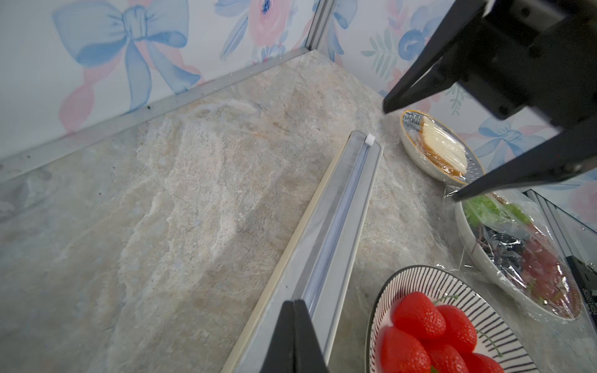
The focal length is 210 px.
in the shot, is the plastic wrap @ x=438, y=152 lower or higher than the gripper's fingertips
Higher
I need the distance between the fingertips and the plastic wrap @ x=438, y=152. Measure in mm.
420 mm
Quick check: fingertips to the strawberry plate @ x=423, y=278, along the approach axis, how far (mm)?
100 mm
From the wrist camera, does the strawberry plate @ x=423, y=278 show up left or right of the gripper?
Right
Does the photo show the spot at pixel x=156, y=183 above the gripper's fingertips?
Yes
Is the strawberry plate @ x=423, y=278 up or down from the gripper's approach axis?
Down
